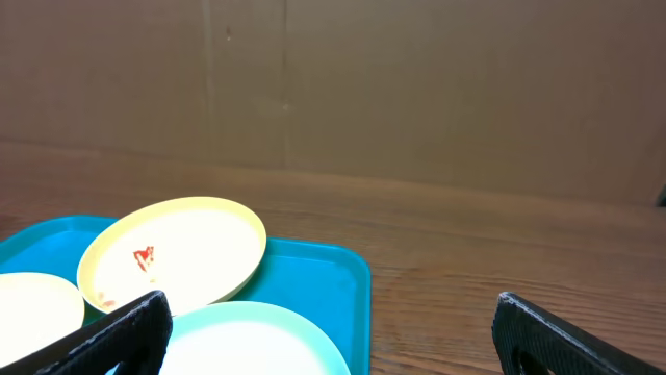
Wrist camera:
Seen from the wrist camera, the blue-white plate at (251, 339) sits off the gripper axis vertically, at 16 centimetres down.
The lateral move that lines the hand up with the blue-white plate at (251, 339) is 7 centimetres left.
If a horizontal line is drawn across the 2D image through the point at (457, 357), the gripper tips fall above it.
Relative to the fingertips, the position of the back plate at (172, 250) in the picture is higher.
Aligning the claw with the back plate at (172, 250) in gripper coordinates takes 18 centimetres left and 16 centimetres down.
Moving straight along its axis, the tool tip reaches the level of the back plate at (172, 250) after 25 centimetres.
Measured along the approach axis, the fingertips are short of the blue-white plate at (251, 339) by 13 centimetres.
